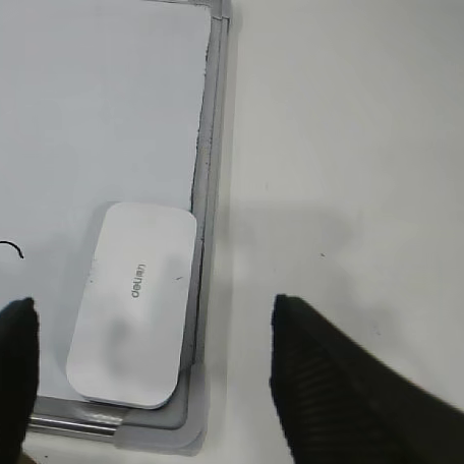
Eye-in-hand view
> How far does the hand need to go straight ahead to be even with the blackboard near 35,153? No need to be exact.
29 centimeters
> right shift needed to reach the blackboard near 35,153?
no
